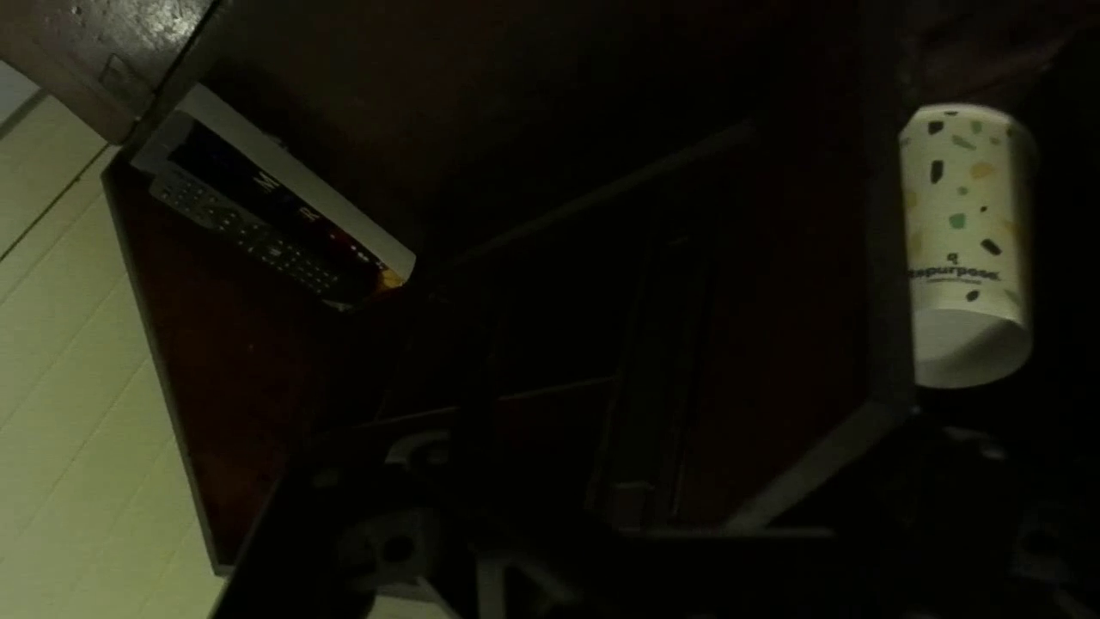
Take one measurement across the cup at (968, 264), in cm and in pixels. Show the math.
Actual span ≈ 13.3 cm
Endpoints: (968, 104), (968, 386)
Apparent span = 386 − 104 = 282 px
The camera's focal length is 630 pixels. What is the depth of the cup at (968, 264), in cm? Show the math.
Distance from the camera = focal length × actual span ÷ apparent span = 630 × 13.3 ÷ 282 = 29.7 cm
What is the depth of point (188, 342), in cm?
51.9
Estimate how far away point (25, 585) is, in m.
0.75
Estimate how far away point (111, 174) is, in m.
0.51
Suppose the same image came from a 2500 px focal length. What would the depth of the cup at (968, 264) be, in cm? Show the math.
Distance from the camera = focal length × actual span ÷ apparent span = 2500 × 13.3 ÷ 282 = 117.9 cm
